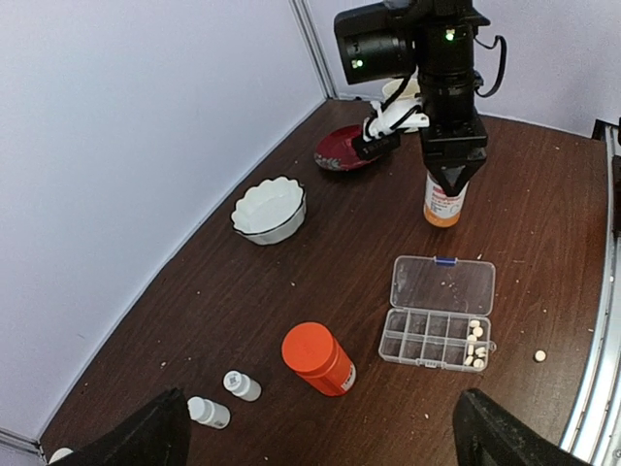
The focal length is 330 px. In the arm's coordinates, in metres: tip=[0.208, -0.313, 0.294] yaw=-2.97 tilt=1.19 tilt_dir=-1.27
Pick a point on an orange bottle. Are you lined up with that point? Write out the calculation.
Orange bottle: at (313, 353)
Where the gripper would land if lowered vertically: (400, 461)
Offset right in the picture ≈ -0.062 m
Offset up in the picture ≈ 0.098 m
Picture right, in the arm's axes = (cos(yaw), sin(yaw)) = (cos(-2.97), sin(-2.97)) = (-0.985, -0.171)
Picture up, in the arm's axes = (-sin(yaw), cos(yaw)) = (0.171, -0.985)
Move = offset right · picture right + offset up · picture up = -0.062 · (-0.985, -0.171) + 0.098 · (0.171, -0.985) = (0.078, -0.086) m
Goal = tip + move = (0.208, -0.313) + (0.078, -0.086) = (0.286, -0.399) m
Length of the move = √(0.078² + (-0.086)²) = 0.116 m
Lined up (within 0.02 m)? 0.116 ≥ 0.02, so no
